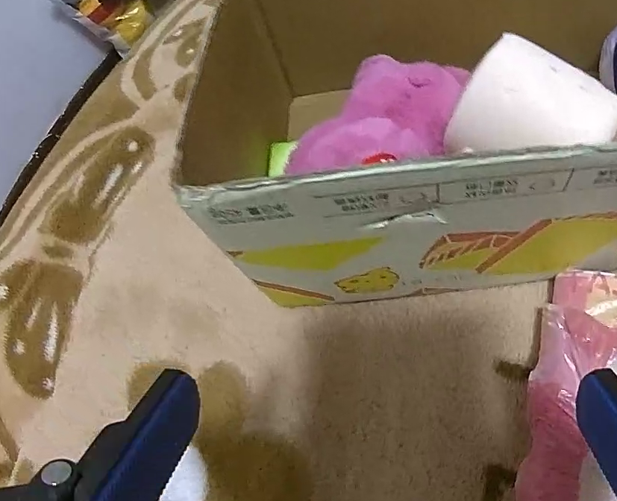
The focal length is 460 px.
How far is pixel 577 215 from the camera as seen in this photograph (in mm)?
141

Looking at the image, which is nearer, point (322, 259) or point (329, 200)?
point (329, 200)

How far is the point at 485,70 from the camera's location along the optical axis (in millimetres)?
130

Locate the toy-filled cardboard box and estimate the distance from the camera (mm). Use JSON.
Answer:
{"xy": [500, 226], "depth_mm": 149}

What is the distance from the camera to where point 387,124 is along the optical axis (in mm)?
171

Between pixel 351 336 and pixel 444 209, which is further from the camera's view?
pixel 351 336

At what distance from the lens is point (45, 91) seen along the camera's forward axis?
1.01 m

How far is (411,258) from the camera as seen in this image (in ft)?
0.57

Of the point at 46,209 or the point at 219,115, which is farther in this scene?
the point at 46,209

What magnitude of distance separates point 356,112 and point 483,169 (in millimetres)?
79

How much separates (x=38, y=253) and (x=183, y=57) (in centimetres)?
21.5

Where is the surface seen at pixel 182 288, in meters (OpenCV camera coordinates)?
(-0.071, 0.021, 0.250)

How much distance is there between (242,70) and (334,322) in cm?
12.6

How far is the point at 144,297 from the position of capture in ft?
0.83

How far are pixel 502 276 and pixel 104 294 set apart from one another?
22.5cm

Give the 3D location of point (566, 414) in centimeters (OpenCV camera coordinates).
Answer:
(9.7, 6.5, 14.9)

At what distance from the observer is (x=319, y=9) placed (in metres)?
0.22

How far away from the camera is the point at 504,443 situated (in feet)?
0.56
